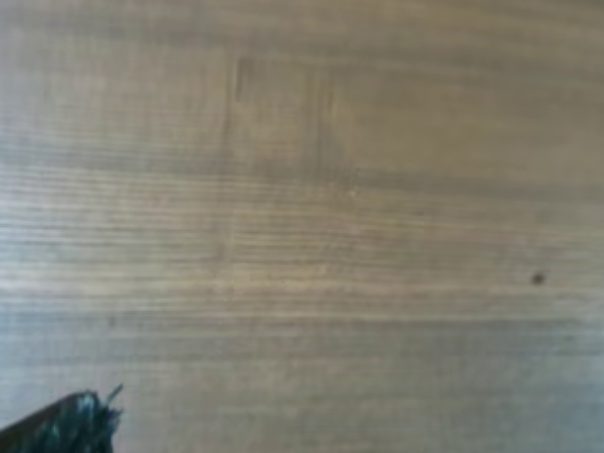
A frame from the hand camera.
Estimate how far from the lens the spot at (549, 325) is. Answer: 0.253 m
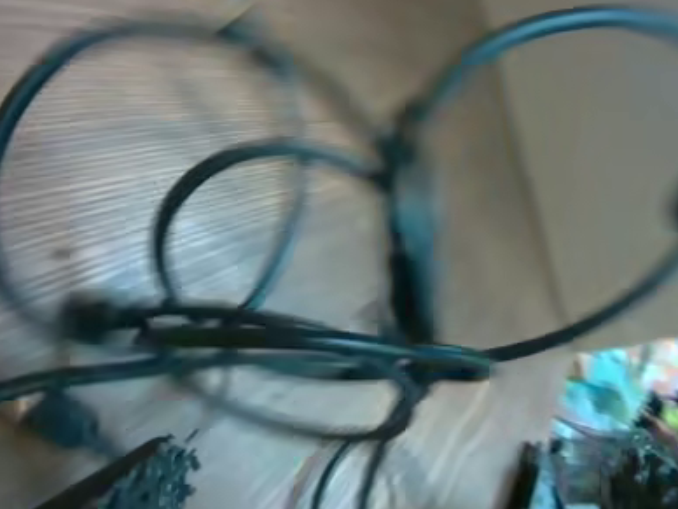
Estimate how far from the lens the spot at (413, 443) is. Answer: 0.413 m
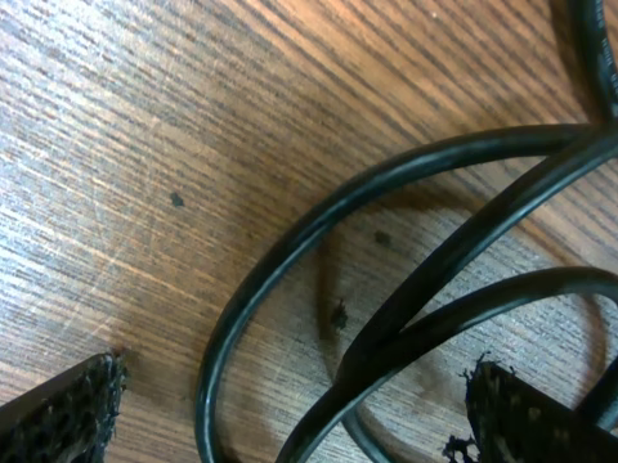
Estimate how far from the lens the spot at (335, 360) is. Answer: 0.108 m
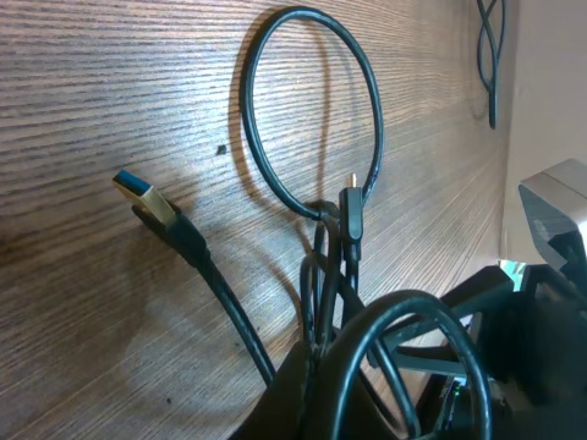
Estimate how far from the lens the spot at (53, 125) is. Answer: 0.119 m
